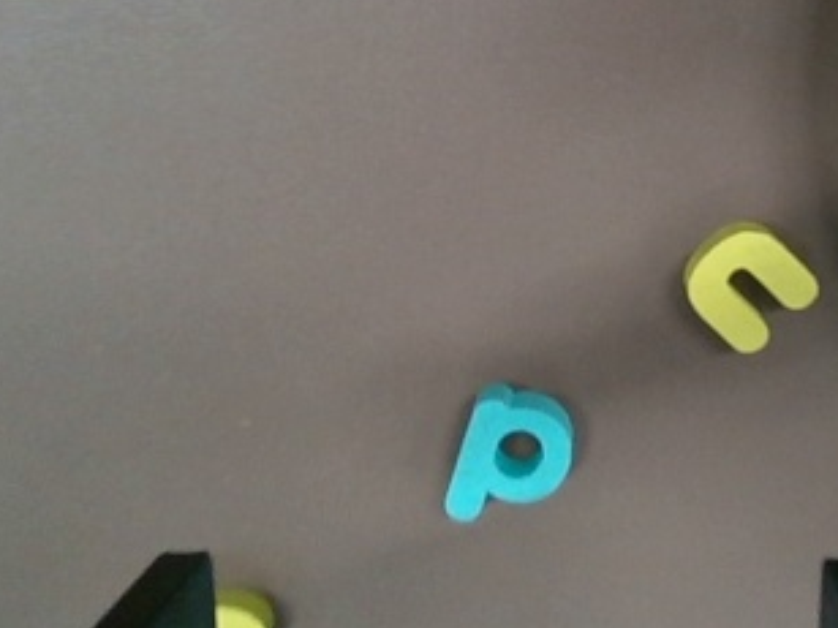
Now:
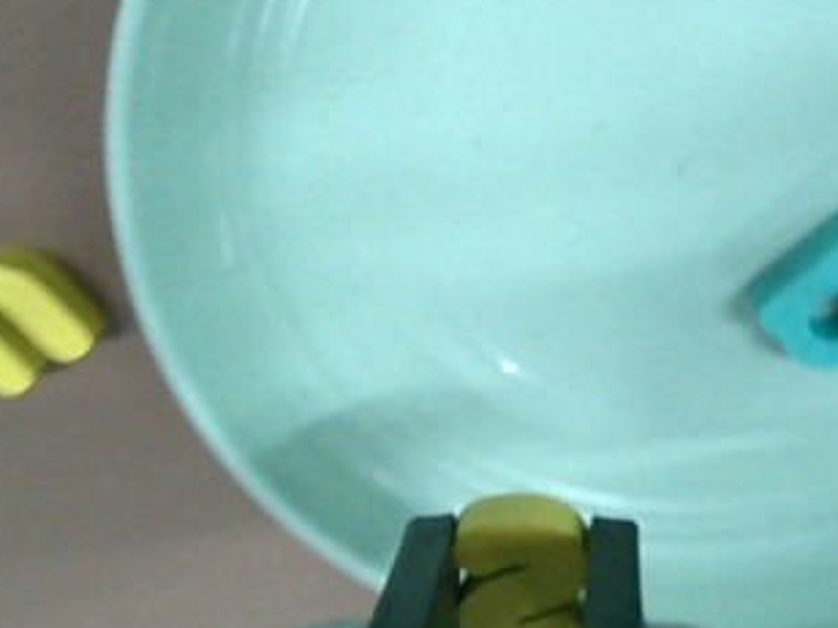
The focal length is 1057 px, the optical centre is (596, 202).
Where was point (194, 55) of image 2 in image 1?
out of view
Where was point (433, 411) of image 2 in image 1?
out of view
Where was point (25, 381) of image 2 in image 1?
[765, 335]
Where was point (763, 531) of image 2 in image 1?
out of view
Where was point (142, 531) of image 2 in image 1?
out of view
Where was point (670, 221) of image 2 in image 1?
out of view
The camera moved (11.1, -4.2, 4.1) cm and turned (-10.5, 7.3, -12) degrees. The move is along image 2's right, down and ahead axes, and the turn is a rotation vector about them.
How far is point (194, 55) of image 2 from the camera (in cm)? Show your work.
Same point in image 1: out of view, so can't triangulate
Depth ≈ 15.9 cm
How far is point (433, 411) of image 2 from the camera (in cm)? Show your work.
Same point in image 1: out of view, so can't triangulate
Depth ≈ 20.5 cm
